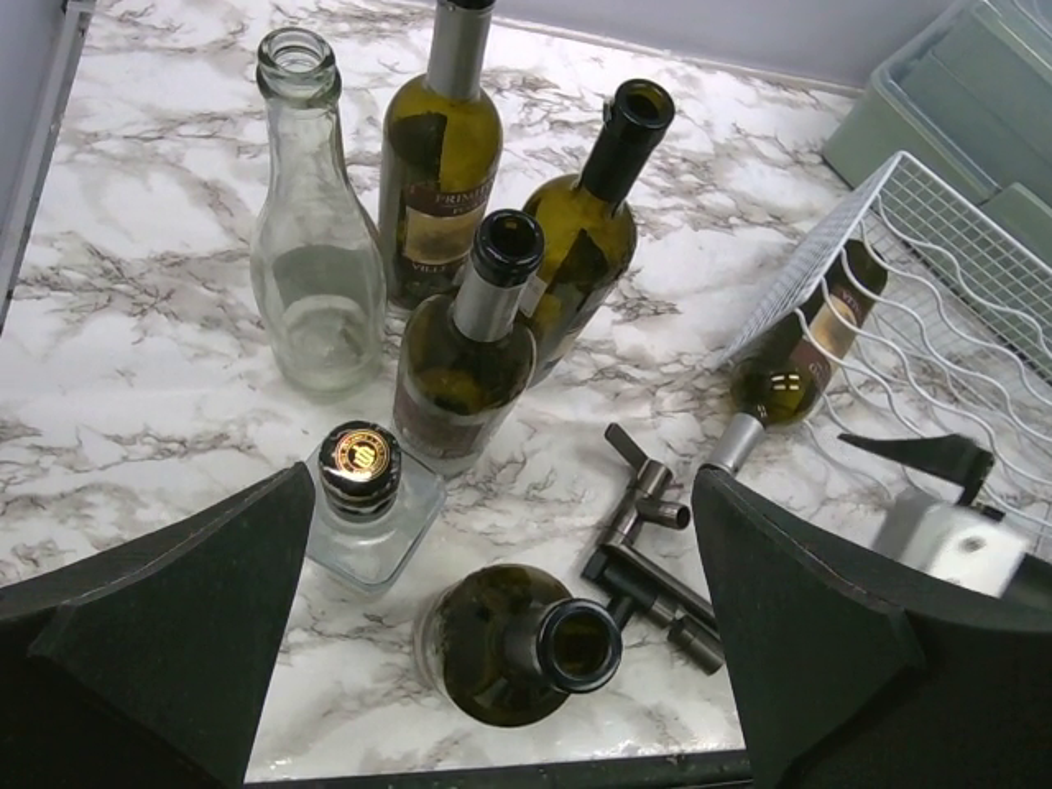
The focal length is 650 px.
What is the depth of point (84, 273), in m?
0.49
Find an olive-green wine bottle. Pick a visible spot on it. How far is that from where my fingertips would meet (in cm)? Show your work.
Where the fingertips would meet: pixel (502, 484), depth ≈ 14.9 cm
Olive-green wine bottle: pixel (444, 132), depth ≈ 37.3 cm
Ahead = object depth − fingertip depth = 37.3 − 14.9 = 22.4 cm
Right of the fingertips ≈ -4.4 cm
Down from the fingertips ≈ -17.6 cm
Distance = √(ahead² + right² + down²) = √(22.4² + (-4.4)² + (-17.6)²) = 28.8 cm
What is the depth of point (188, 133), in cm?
55.6
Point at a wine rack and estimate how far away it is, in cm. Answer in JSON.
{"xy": [988, 352], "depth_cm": 70.2}
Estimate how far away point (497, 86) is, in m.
0.66
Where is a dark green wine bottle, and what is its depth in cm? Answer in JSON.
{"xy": [505, 641], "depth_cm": 25.8}
